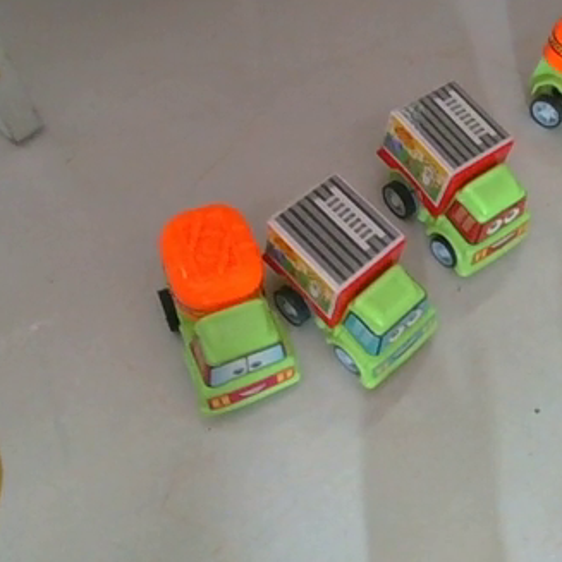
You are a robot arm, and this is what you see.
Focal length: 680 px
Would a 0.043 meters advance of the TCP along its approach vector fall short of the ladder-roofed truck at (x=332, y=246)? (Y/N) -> Y.
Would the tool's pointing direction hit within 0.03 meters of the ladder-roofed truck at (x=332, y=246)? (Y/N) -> Y.
